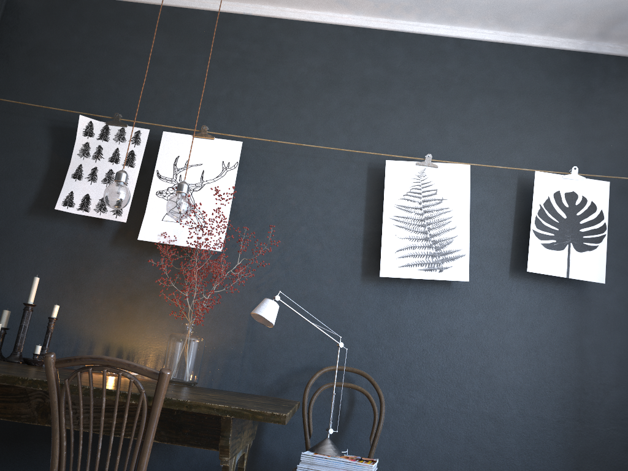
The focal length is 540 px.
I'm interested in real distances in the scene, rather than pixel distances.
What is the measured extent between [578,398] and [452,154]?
1.46 metres

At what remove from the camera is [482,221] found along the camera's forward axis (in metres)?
3.02

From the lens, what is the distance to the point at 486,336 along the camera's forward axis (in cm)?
286

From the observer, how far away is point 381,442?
274 centimetres

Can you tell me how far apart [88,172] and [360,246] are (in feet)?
5.13

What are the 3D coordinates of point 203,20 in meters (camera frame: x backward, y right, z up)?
(-3.35, -0.68, 1.38)

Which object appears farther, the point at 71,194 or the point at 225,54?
the point at 225,54

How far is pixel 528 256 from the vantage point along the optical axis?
9.73 feet

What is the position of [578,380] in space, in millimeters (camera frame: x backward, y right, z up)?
(-2803, 1364, -703)

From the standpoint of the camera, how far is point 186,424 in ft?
5.95

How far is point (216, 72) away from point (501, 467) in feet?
8.80

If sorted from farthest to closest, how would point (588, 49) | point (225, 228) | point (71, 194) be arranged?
1. point (588, 49)
2. point (71, 194)
3. point (225, 228)

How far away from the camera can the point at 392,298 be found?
2.92 meters

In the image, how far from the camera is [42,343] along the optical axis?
2880 millimetres

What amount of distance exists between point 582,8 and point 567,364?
1.94 meters

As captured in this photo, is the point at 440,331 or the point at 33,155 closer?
the point at 440,331

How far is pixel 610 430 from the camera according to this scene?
9.00 ft

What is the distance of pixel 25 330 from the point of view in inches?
101

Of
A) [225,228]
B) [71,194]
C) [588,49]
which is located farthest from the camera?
[588,49]

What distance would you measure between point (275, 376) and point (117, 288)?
0.98 metres

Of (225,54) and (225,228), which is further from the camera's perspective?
(225,54)

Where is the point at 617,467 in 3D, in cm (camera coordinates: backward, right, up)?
(-270, 151, -111)

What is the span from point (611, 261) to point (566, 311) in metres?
0.39
